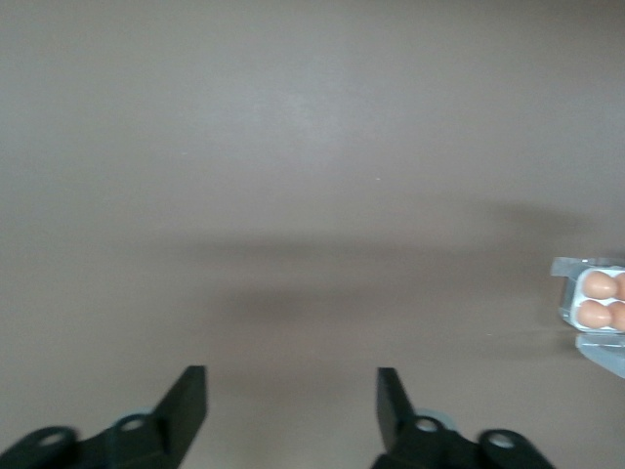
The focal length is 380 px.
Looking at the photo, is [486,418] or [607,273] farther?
[486,418]

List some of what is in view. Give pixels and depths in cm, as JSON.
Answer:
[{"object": "box", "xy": [595, 304], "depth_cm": 56.3}]

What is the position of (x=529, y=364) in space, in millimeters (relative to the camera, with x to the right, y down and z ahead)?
(353, 208, 619)

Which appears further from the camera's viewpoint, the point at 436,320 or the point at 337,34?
the point at 436,320

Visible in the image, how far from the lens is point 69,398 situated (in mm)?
584

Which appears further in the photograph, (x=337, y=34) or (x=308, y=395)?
(x=308, y=395)

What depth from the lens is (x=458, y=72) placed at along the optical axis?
527 mm

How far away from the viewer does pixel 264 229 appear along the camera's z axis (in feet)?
1.814

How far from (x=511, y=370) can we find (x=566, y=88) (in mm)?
443

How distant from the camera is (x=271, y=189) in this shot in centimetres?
54.3

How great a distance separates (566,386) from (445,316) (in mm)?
253

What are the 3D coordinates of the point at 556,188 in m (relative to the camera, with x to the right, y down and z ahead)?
(0.363, -0.076, 0.567)

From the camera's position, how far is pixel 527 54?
52.8cm

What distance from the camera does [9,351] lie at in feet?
1.853

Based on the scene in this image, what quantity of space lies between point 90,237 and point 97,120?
0.165m

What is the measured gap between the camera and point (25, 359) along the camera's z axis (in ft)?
1.865

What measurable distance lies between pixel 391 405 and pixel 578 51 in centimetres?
62.4

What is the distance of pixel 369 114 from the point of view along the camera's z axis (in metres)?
0.532
